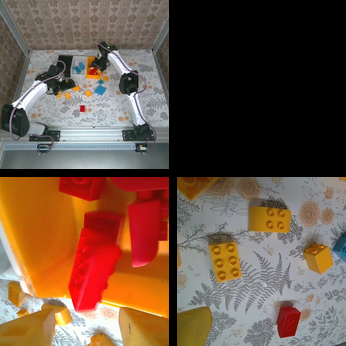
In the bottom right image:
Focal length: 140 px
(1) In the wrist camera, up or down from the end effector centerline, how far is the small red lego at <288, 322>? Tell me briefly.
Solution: 12.8 cm down relative to the gripper axis.
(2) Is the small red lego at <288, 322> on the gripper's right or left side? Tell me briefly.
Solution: Easy: right.
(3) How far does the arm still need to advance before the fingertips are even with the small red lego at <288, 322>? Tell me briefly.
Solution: 10.0 cm ahead.
